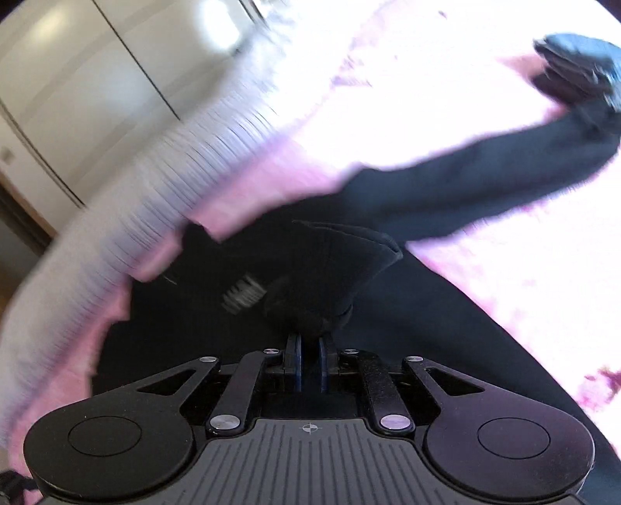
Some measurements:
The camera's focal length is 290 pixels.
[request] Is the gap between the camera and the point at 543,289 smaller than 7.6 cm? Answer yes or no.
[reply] No
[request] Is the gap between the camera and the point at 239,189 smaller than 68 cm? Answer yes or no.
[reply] Yes
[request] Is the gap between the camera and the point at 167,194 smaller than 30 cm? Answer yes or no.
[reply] No
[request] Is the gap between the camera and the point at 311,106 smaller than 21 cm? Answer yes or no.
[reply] No
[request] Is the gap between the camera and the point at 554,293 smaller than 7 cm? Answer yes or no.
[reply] No
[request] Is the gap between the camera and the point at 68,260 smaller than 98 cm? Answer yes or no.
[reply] Yes
